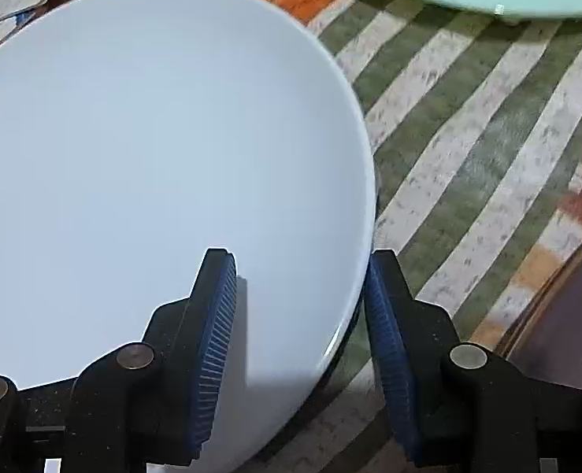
Measured in 3D, the distance from pixel (537, 413) to pixel (285, 267) is 7.5 centimetres.
Between pixel (285, 267) and pixel (368, 85), the nearer to the camera turns out to be pixel (285, 267).
The photo places pixel (447, 77) at a depth of 14.3 centimetres.
